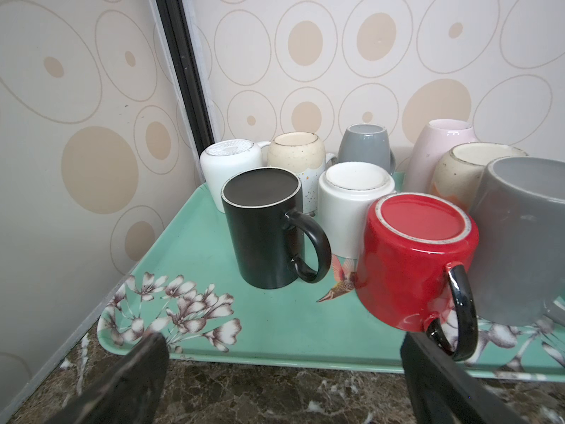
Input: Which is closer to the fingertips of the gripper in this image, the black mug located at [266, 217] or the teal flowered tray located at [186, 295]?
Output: The black mug.
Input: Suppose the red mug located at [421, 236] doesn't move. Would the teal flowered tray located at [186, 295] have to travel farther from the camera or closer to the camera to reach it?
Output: Closer.
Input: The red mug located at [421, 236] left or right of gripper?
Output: Right.
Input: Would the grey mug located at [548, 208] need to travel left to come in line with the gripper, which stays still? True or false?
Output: True.
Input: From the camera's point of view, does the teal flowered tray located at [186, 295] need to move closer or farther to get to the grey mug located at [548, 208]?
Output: Closer.
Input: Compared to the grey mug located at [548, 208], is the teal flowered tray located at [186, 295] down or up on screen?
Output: Down.
